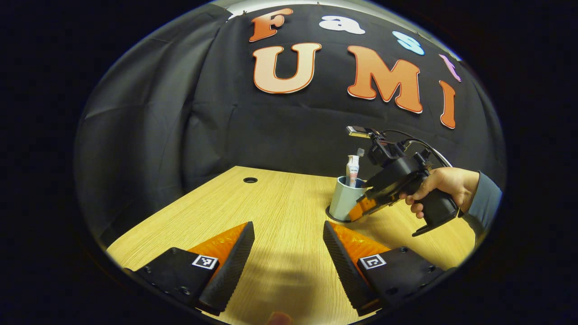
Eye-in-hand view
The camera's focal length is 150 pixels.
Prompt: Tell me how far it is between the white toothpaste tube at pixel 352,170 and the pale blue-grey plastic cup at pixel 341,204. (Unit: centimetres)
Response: 10.3 cm

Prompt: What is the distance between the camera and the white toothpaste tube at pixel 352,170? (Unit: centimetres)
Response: 32.3 cm

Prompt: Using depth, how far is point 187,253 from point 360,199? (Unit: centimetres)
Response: 33.1 cm

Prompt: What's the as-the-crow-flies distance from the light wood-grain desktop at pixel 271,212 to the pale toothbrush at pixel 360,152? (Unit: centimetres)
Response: 30.5 cm

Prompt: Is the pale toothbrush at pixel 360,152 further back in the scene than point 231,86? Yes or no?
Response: No

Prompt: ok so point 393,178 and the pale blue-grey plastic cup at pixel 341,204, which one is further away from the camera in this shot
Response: The pale blue-grey plastic cup at pixel 341,204

